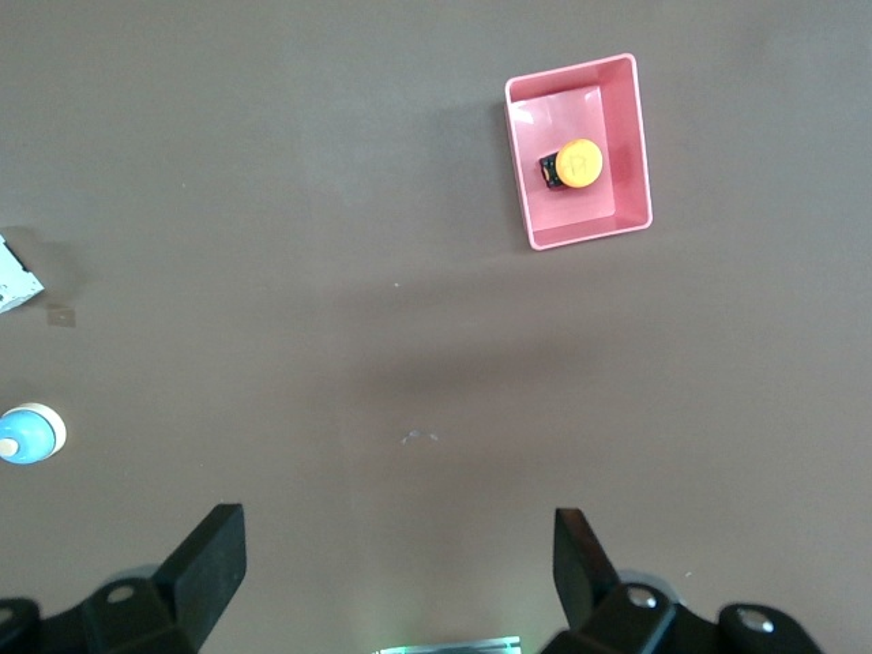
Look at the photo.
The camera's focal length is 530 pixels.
Input: Specify the displacement of the fingertips to the yellow button, resolved along the gripper's left-right, up-down and forward-back axes. (Unit: cm) Use signs: + is right and down and forward.
Output: [+13.1, -17.0, +29.6]
